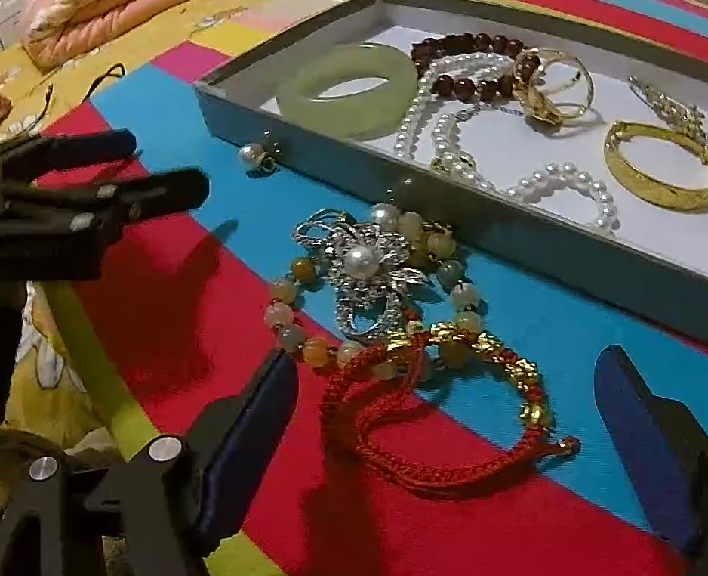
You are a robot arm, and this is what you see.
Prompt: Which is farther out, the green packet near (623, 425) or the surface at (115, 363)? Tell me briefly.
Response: I can't tell, because I don't see any green packet.

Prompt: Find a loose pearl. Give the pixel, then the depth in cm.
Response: (252, 157), 21.7 cm

